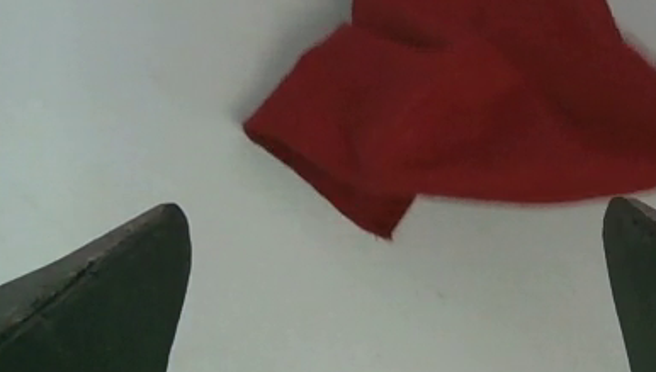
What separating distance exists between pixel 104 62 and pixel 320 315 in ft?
0.710

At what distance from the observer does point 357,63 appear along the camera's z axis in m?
0.497

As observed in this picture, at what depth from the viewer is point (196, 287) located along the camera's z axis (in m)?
0.448

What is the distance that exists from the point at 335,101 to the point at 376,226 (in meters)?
0.090

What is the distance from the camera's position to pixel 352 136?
47.6 cm

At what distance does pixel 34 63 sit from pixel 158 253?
381mm

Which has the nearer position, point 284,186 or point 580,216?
point 284,186

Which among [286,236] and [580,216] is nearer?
[286,236]

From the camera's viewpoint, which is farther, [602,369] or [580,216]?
[580,216]

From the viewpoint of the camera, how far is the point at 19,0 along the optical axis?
488 mm

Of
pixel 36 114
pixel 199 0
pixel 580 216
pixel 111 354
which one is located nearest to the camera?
pixel 111 354

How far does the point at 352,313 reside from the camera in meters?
0.473

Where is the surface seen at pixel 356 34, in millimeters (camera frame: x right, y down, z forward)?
(20, -108, 514)

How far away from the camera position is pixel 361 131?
473mm

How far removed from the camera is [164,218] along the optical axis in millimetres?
140

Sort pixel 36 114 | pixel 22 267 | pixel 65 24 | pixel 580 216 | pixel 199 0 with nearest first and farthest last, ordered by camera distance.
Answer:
pixel 22 267 < pixel 36 114 < pixel 65 24 < pixel 199 0 < pixel 580 216

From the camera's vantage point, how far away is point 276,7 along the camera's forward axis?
55.6 cm

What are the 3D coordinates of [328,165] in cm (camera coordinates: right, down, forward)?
(0.1, -1.4, 47.7)

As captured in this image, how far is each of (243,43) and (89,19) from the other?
0.105 metres

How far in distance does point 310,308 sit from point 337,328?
0.071 feet

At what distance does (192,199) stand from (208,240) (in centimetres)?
2.8

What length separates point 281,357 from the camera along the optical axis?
44.7cm

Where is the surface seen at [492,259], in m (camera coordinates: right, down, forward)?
(0.119, 0.053, 0.526)
